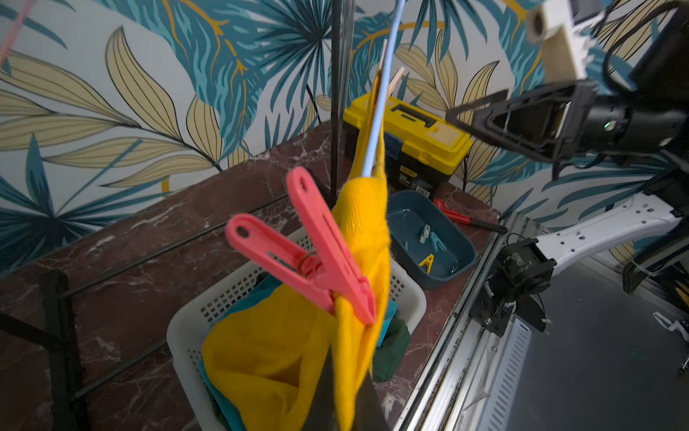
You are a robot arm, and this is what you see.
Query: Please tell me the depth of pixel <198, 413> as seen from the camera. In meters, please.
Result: 0.291
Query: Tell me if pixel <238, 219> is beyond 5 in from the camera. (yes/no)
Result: No.
